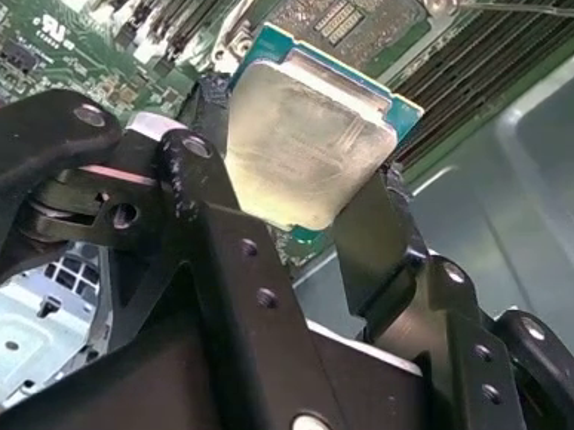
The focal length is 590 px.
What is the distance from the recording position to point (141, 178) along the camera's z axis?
0.10 metres

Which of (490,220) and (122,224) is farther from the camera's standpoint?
(490,220)

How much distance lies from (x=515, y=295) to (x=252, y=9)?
0.517ft

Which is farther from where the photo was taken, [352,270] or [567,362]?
[352,270]

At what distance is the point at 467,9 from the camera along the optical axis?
0.26 metres

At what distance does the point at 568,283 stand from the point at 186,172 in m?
0.16

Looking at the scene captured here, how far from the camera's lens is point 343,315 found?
29.5 cm

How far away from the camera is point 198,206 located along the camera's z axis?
3.64 inches

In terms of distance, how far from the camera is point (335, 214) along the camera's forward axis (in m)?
0.16

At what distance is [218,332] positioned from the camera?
0.243ft

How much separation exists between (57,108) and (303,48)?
0.194 ft

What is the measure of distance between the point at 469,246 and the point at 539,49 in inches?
3.69

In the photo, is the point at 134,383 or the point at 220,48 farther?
the point at 220,48

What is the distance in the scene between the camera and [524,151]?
267mm

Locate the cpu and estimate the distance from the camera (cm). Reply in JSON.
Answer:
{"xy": [304, 132], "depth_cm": 14.2}

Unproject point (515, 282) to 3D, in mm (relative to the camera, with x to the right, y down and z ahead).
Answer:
(87, 26, 230)

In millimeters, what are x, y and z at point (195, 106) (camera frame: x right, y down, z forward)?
(-21, -25, 134)

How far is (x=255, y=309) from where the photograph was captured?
0.08 m
